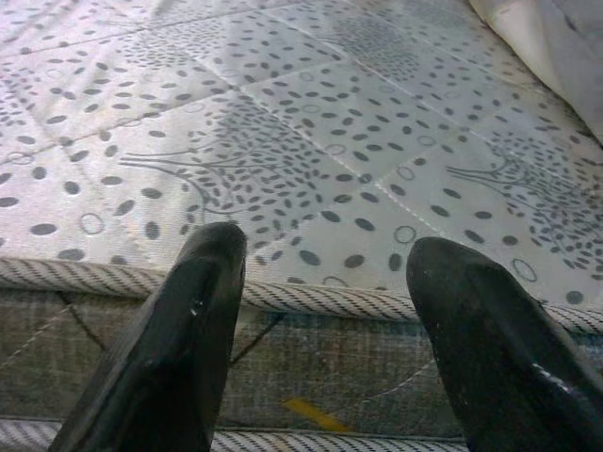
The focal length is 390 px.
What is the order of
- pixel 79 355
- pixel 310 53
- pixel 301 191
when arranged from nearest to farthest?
pixel 79 355 < pixel 301 191 < pixel 310 53

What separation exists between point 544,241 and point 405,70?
0.170 meters

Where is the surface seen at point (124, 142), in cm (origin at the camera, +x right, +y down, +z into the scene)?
(-8.6, -4.0, 18.5)

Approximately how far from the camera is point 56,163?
171mm

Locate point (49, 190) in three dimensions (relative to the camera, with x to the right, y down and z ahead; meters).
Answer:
(-0.106, -0.015, 0.159)

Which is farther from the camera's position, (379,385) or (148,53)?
(148,53)

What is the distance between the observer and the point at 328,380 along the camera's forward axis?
5.65 inches

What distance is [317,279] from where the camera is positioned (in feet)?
0.472

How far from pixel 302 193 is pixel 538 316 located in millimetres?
121

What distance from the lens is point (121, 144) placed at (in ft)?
0.605

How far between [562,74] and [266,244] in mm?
234

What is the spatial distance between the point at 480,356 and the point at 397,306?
0.216 ft

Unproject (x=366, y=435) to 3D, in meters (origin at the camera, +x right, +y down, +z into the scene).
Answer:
(0.026, 0.089, 0.162)

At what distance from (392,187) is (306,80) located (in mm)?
109

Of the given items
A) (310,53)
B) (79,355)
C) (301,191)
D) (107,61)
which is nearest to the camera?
(79,355)

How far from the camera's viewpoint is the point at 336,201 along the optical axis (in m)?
0.174

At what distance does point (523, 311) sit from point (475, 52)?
1.095 feet

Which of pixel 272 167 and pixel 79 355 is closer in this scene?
pixel 79 355

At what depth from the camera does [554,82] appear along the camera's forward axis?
263 millimetres

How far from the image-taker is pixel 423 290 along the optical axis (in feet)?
0.314

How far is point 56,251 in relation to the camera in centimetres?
14.0

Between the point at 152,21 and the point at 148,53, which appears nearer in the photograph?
the point at 148,53

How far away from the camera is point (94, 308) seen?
0.437 feet
